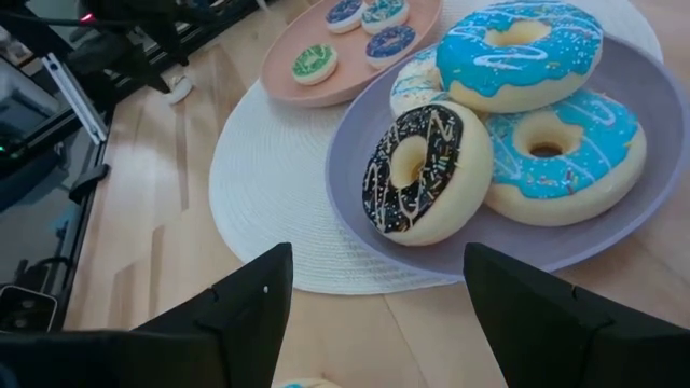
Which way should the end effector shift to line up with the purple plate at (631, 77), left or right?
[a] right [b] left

a

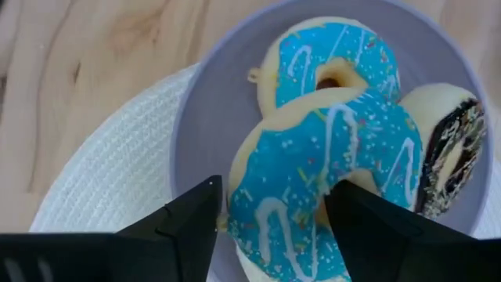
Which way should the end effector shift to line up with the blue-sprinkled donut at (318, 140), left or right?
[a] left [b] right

b

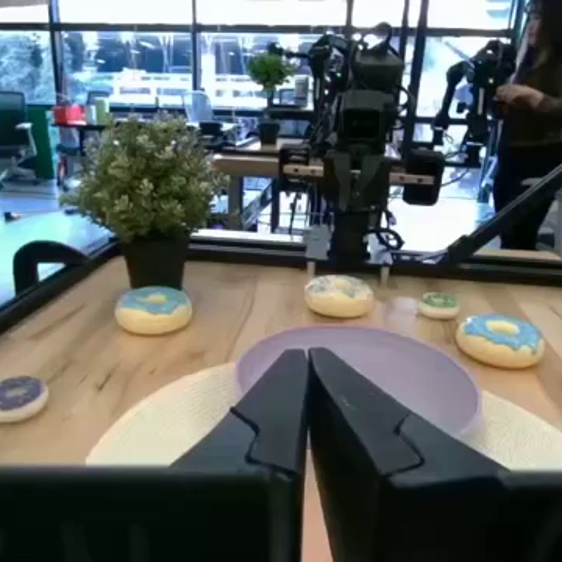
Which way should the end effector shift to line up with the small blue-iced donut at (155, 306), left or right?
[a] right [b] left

b

